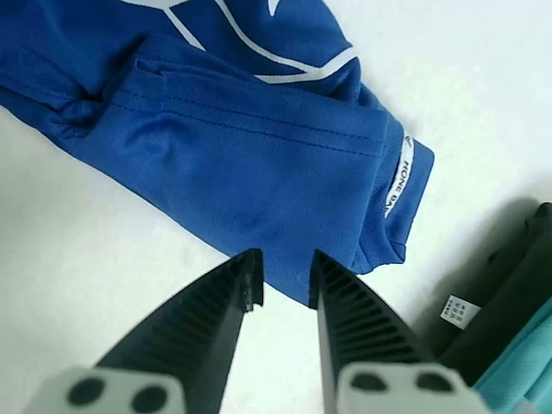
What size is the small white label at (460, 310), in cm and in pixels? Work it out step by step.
Real size ≈ 1.4 cm
Opposite edges: (453, 325), (465, 301)
Apparent size = √((465 − 453)² + (325 − 301)²) = 27 px
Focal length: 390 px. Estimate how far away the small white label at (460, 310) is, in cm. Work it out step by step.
Depth = focal length × real size ÷ apparent size = 390 × 1.4 ÷ 27 = 20.2 cm
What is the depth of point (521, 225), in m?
0.219
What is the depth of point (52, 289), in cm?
19.1
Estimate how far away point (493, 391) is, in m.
0.184
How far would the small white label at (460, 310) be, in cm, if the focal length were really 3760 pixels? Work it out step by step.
Depth = focal length × real size ÷ apparent size = 3760 × 1.4 ÷ 27 = 195.0 cm
